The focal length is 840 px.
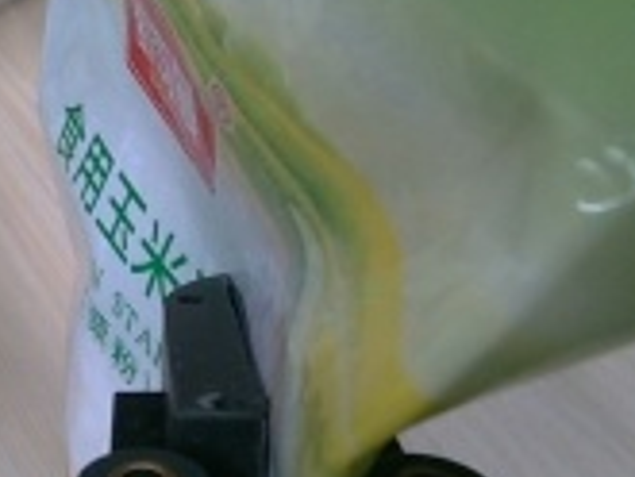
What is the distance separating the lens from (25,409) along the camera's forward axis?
27.4 centimetres

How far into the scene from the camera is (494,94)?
7.0cm

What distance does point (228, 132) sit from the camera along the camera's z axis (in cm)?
9.8

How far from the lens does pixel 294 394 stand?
79 mm

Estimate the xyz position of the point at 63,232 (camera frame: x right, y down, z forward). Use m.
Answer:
(-0.096, -0.002, 0.306)

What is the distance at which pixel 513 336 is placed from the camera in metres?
0.067

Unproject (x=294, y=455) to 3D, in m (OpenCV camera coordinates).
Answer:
(-0.002, 0.020, 0.076)

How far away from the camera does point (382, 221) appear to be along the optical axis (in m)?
0.078

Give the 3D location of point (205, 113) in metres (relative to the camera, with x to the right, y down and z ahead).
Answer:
(-0.014, -0.015, 0.103)

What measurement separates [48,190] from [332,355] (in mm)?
261

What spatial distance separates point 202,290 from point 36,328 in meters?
0.209

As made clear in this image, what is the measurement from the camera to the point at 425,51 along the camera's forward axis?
0.075 metres

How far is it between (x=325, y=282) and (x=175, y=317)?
20 mm

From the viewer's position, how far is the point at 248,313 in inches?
3.68

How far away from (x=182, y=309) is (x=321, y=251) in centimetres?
2.0

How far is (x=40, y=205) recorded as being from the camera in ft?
1.019

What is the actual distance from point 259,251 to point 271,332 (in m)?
0.011
